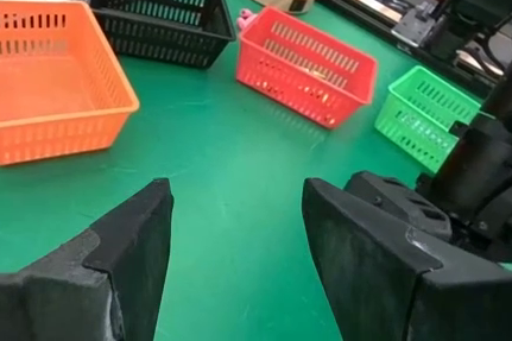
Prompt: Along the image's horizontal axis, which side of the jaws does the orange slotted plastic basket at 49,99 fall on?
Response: left

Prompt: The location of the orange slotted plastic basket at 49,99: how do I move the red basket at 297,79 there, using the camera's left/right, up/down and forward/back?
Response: left by 9.5 in, down by 1.1 in and back by 2.7 in

